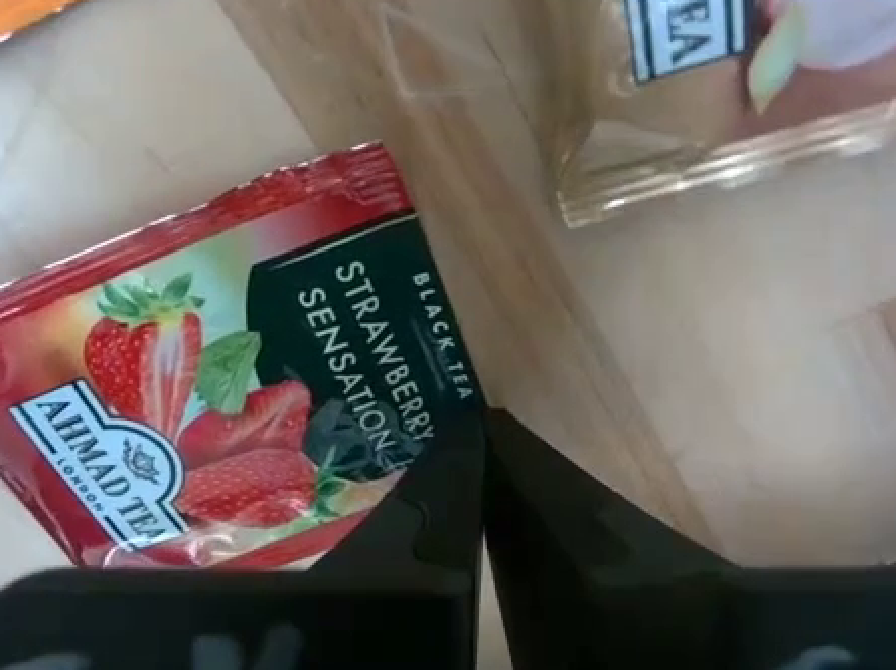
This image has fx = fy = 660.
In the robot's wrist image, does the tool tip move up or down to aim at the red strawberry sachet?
Up
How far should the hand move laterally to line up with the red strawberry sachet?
42 millimetres to the left
